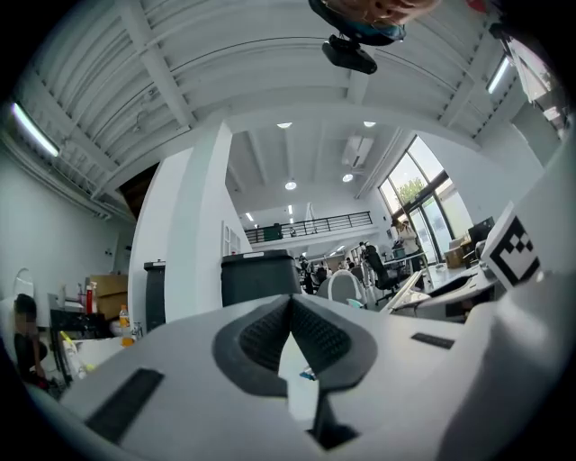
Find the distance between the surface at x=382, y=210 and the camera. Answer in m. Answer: about 5.79m
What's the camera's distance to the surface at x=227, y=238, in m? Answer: about 2.19m
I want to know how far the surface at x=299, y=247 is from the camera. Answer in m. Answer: about 6.40m
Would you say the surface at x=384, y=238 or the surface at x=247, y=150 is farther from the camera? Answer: the surface at x=384, y=238
